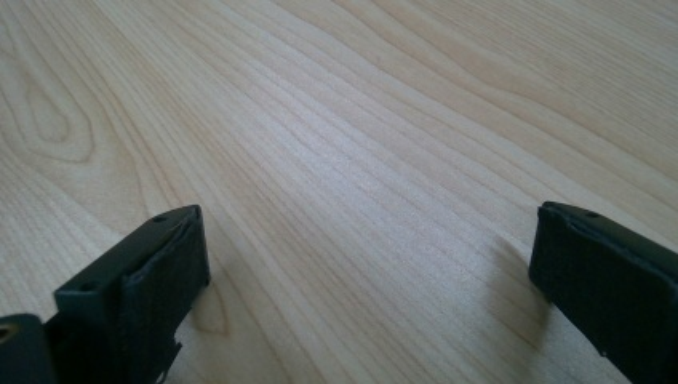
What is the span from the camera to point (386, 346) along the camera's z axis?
0.295 feet

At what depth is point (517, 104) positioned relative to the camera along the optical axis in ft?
0.418

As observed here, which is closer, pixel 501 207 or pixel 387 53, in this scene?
pixel 501 207

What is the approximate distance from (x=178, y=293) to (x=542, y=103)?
0.441 feet

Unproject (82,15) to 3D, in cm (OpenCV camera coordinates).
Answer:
(-10.9, -7.6, 14.7)

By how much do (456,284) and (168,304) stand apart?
7.3 centimetres

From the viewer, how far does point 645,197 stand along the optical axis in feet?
0.363

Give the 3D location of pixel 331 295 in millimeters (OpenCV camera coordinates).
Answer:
(-2, 28, 96)

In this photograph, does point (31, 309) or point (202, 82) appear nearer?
point (31, 309)

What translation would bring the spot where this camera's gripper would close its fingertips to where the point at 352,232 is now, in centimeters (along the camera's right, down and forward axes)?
(-0.5, 0.4, -0.8)

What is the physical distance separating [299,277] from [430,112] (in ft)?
0.243

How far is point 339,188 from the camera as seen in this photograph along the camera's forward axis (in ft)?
0.364

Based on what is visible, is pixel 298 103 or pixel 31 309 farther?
pixel 298 103

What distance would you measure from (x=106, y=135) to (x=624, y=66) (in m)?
0.197

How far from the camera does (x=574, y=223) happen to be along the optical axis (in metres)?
0.075

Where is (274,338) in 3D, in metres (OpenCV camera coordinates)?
(-0.017, 0.038, 0.091)

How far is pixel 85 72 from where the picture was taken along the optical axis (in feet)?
0.434

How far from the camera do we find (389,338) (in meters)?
0.091

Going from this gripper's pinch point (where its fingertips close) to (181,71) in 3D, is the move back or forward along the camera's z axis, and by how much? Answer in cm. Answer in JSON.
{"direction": "forward", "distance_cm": 2.1}

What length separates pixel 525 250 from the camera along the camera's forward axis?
0.335 feet

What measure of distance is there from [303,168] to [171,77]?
0.066m

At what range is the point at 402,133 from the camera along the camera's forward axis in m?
0.121

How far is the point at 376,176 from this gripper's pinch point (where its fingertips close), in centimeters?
1.4

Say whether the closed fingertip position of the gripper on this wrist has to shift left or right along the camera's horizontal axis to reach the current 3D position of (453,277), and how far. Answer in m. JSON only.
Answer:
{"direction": "right", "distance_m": 0.024}

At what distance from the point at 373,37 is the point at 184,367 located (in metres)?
0.133
